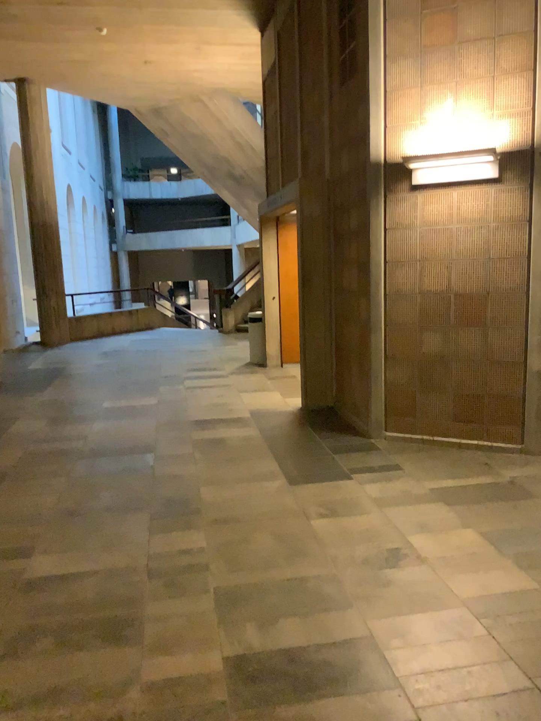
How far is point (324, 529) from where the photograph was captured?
10.8ft

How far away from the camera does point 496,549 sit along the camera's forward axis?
118 inches

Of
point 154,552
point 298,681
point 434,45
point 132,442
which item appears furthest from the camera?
point 132,442

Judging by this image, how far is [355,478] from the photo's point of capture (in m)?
4.02

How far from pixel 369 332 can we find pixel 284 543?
2200 mm

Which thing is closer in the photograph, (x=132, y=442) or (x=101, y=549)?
(x=101, y=549)

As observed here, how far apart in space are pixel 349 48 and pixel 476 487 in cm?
346

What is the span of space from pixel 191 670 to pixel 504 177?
12.2ft

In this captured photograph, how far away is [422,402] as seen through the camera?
4.77 metres

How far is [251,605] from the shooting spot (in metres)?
2.58

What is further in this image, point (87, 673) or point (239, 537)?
point (239, 537)

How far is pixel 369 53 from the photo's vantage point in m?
4.43

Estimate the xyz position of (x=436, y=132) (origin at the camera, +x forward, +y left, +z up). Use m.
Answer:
(4.36, -1.22, 1.61)

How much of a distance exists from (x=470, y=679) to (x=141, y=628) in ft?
4.21

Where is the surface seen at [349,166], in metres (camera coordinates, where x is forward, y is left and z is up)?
(4.95, -0.66, 1.54)

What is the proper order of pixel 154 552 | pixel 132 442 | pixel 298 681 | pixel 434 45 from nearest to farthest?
pixel 298 681
pixel 154 552
pixel 434 45
pixel 132 442

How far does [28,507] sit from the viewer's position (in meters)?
3.70

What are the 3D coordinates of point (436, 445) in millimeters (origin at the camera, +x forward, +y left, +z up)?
(4621, -1294, -715)

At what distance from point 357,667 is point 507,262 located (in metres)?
3.13

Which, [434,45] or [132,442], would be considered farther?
[132,442]

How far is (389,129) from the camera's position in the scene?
4.51 metres

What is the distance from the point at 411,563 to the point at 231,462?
1820 millimetres

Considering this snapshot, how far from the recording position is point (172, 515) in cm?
352
